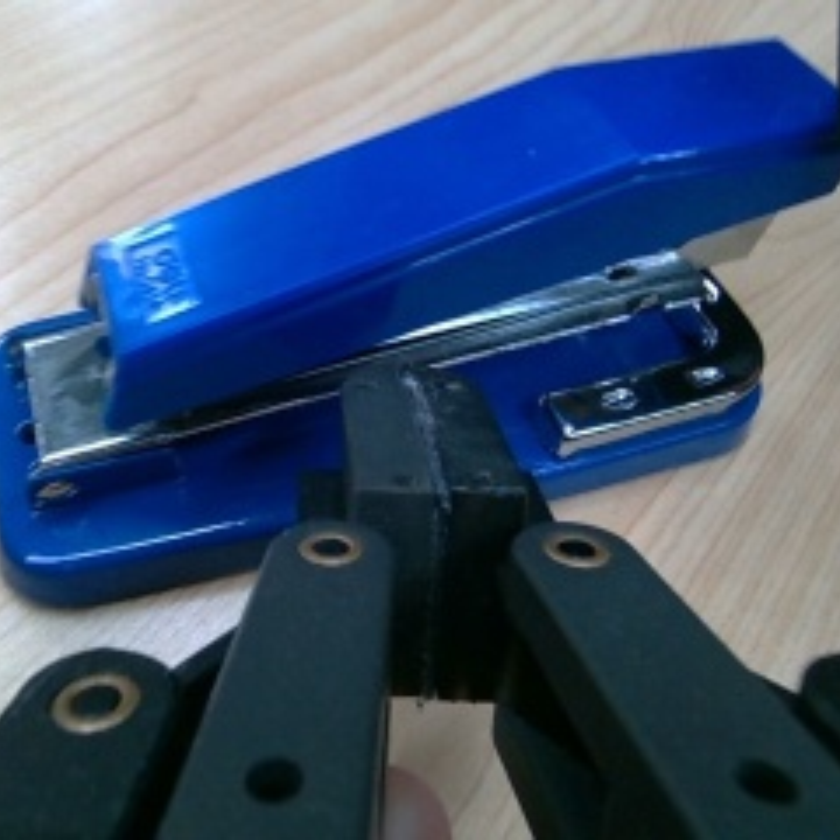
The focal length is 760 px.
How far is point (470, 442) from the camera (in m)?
0.07
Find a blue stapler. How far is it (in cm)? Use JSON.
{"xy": [491, 246], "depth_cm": 9.8}
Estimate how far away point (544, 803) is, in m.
0.06
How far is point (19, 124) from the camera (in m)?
0.18
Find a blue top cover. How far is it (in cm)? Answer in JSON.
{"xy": [621, 155], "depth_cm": 9.8}
